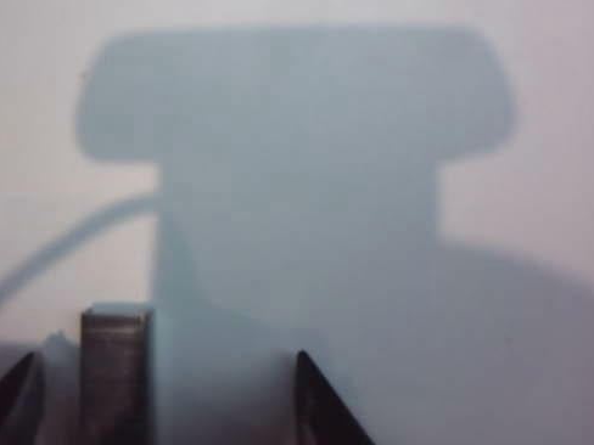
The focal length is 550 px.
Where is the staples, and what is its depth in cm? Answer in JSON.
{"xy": [115, 379], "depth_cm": 9.6}
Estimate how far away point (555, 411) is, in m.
0.096
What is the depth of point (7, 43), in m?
0.107
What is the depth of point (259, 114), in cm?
10.2
